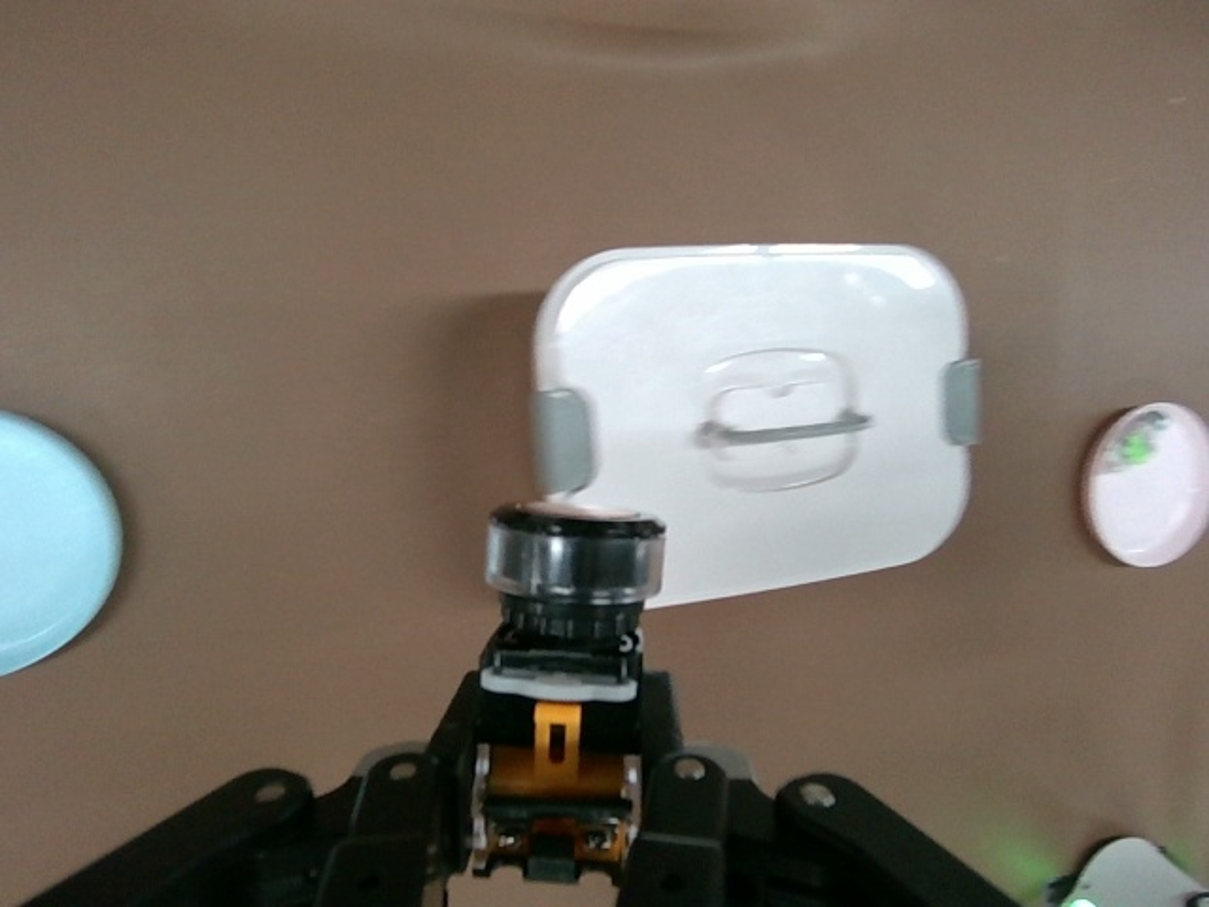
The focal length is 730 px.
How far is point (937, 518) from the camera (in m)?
0.562
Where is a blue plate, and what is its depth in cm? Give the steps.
Position in the image: (61, 524)
Edge pixels: (60, 437), (60, 647)
Size in pixels = 647 - 437 = 210 px
Physical size ≈ 14.8 cm
Depth = focal length * physical size / size in pixels = 730 * 14.8 / 210 = 51.4 cm
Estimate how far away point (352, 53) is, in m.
0.548
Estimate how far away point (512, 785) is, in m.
0.124
